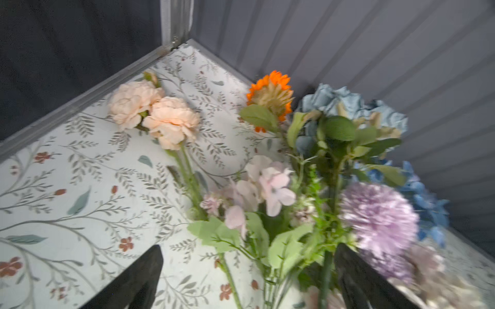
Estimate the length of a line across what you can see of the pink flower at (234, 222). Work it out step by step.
True span ~ 2.0 cm
Opposite edges: (225, 223), (245, 221)
Span in pixels = sqrt((245 - 225)**2 + (223 - 221)**2) = 20 px
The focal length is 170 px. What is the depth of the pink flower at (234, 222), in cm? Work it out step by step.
Depth = focal length * true span / span in pixels = 170 * 2.0 / 20 = 17.0 cm
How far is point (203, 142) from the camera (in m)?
0.291
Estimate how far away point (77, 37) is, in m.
0.246
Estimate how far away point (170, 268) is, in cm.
20.3
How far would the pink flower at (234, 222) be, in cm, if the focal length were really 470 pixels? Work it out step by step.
Depth = focal length * true span / span in pixels = 470 * 2.0 / 20 = 47.0 cm
